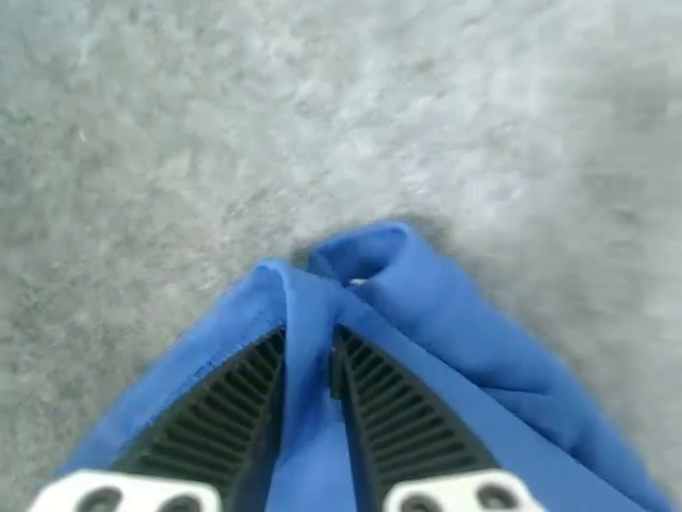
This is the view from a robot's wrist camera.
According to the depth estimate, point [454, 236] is 14.7 centimetres from the camera.
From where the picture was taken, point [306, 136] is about 14.1 centimetres away.
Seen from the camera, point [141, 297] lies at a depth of 15.1 centimetres.
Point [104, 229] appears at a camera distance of 14.6 centimetres.
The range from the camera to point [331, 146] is 14.2 centimetres.
